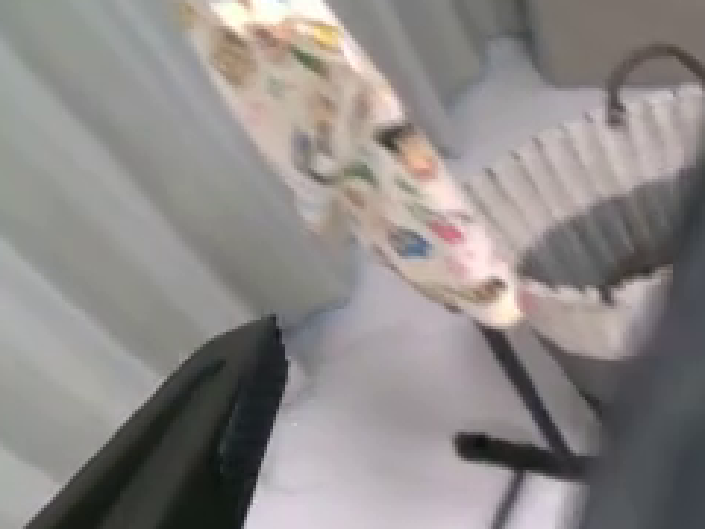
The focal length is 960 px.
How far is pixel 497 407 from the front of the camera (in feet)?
4.97

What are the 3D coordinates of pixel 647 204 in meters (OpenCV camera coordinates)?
(0.414, -0.087, 1.308)

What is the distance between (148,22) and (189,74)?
9.3 centimetres

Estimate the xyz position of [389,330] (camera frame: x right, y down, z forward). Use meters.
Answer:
(0.070, 0.120, 1.715)

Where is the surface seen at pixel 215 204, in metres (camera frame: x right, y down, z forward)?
(-0.200, -0.088, 1.581)

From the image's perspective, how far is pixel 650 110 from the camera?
119.2cm

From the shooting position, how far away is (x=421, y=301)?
1734mm

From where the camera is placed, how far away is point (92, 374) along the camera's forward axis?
1450mm

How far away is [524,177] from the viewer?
1.27 meters

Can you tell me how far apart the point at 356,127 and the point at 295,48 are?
0.226 ft

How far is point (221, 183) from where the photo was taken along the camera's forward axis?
158.7cm

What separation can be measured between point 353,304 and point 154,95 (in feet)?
1.72

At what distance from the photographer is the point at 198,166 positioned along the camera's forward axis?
1545 millimetres

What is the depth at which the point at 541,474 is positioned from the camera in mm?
1403

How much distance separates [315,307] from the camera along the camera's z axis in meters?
1.79

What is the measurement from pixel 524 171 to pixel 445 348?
1.532 feet
